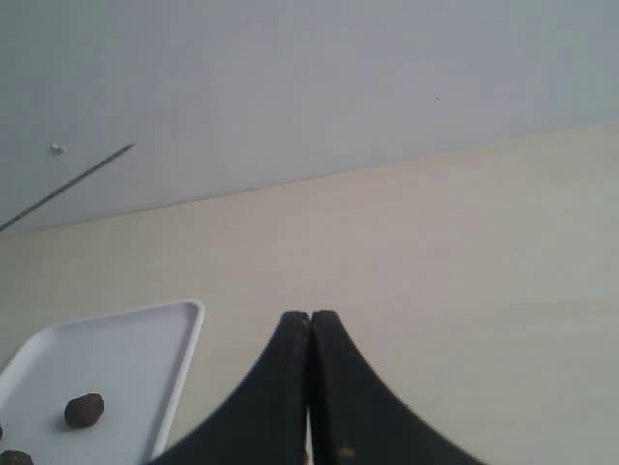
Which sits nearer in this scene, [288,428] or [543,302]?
[288,428]

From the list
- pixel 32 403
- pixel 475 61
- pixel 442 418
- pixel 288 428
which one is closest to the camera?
pixel 288 428

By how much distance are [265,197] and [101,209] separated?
0.275 meters

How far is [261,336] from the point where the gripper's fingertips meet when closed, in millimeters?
316

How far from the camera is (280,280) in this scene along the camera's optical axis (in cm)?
49.4

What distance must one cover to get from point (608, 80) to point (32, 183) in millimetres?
825

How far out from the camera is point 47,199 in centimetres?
75.0

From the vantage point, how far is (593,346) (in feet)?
1.109

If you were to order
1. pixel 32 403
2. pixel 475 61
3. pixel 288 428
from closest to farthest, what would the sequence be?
pixel 288 428
pixel 32 403
pixel 475 61

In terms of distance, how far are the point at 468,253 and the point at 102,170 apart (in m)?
0.543

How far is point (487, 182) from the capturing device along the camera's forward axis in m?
0.576

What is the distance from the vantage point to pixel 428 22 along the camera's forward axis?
23.01 inches

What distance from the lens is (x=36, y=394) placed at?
42.4 centimetres

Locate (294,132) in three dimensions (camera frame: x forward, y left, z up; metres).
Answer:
(0.669, 0.019, 0.114)

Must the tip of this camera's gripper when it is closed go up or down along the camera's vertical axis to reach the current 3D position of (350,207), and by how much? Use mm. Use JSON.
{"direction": "up", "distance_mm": 39}

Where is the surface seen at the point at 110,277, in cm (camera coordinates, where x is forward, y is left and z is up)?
(58.3, 24.0, -7.8)

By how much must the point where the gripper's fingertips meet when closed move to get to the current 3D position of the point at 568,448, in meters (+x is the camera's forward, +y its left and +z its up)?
(0.161, -0.153, -0.105)

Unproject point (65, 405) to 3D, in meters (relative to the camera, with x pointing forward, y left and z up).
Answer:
(0.405, 0.204, -0.161)

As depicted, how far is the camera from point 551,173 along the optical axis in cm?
55.8

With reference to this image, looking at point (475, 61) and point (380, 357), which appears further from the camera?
point (475, 61)

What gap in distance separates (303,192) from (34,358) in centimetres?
37.2

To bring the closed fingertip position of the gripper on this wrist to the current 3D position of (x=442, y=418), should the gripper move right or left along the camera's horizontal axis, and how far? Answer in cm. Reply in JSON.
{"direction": "right", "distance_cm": 8.9}

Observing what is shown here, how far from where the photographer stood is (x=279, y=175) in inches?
27.76

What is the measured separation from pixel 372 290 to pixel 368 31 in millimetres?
333

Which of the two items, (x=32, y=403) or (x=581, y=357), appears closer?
(x=581, y=357)

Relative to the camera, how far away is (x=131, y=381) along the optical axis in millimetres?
411

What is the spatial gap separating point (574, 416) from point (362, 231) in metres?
0.287
